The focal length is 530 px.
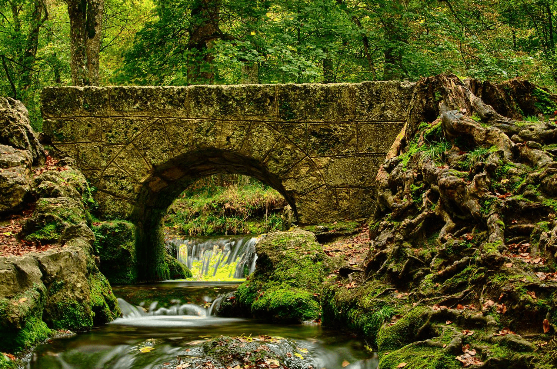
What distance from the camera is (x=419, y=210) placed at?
5979 millimetres

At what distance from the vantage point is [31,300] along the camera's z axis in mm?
4996

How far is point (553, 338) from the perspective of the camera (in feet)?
11.2

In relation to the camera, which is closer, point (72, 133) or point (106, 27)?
point (72, 133)

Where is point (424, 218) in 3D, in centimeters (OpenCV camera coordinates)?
(154, 35, 563)

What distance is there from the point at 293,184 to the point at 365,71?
8011mm

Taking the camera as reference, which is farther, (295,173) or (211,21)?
(211,21)

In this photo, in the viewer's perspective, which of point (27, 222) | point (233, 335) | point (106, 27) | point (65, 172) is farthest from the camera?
point (106, 27)

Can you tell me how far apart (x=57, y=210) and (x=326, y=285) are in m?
3.64

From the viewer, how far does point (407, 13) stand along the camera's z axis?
44.2 ft

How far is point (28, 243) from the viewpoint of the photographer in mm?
6498

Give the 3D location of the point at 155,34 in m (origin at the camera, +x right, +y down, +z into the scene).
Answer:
(-3.29, -3.99, 14.25)

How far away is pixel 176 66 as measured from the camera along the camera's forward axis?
14.5 m

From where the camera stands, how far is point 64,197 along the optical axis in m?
7.37

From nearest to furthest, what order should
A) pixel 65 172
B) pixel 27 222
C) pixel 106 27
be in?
pixel 27 222, pixel 65 172, pixel 106 27

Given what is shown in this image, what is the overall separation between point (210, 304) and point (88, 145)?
3.44 metres

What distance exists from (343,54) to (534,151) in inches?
439

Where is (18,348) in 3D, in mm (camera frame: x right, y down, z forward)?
(-2302, 1452, 4594)

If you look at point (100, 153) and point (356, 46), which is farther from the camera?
point (356, 46)

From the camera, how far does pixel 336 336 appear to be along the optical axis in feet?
17.9

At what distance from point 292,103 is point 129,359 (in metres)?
5.24

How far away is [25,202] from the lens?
7359mm

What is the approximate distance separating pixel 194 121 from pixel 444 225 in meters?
4.76
